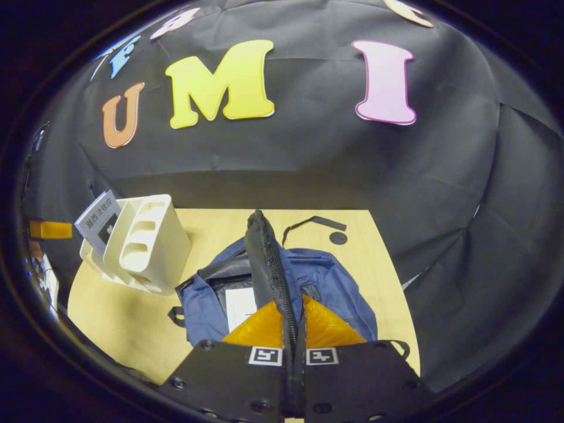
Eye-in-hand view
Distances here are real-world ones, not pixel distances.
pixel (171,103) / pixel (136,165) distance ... 308 mm
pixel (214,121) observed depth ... 518 mm
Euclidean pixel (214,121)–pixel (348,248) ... 596 mm
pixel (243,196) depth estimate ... 688 mm
